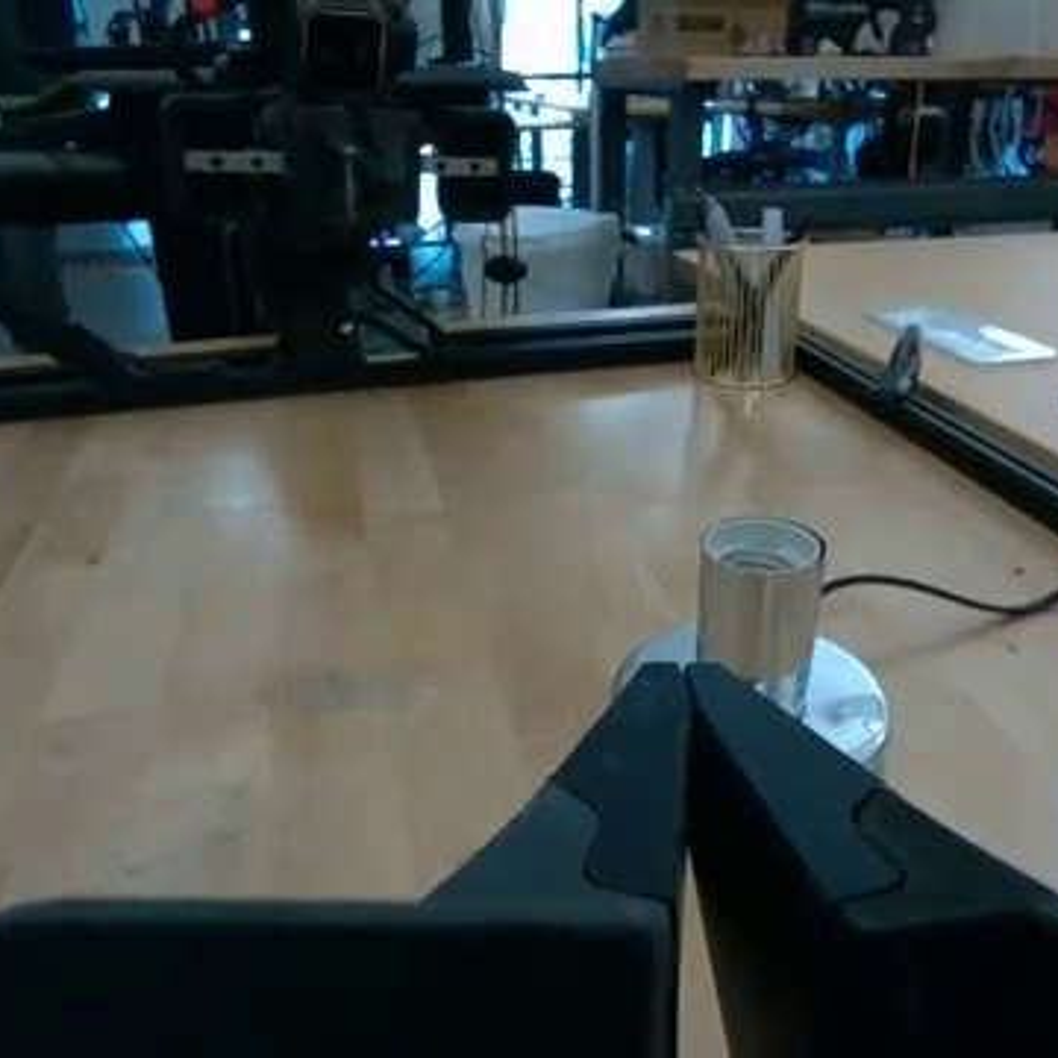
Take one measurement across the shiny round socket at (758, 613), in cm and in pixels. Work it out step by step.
Physical size ≈ 3.8 cm
Opposite edges: (700, 605), (816, 621)
Size in pixels = √((816 − 700)² + (621 − 605)²) = 117 px
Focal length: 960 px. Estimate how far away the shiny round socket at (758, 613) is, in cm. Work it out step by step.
Distance from the camera = focal length × physical size / size in pixels = 960 × 3.8 / 117 = 31.2 cm
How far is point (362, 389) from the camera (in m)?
0.710
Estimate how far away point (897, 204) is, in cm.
235.4
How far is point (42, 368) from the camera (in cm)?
69.7
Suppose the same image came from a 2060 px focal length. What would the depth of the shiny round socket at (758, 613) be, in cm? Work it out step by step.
Distance from the camera = focal length × physical size / size in pixels = 2060 × 3.8 / 117 = 66.9 cm
